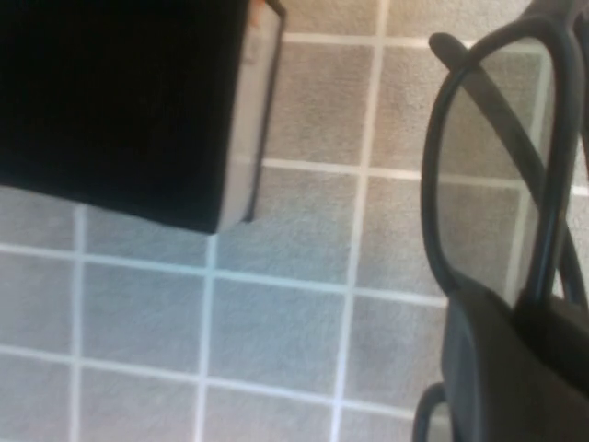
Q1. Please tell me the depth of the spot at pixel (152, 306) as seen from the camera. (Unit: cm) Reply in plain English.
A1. Estimated at 19.6 centimetres.

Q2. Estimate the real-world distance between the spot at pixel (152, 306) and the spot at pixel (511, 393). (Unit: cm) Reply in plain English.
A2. Looks like 14.3 centimetres.

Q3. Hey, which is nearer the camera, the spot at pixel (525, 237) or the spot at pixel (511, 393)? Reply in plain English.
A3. The closer one is the spot at pixel (511, 393).

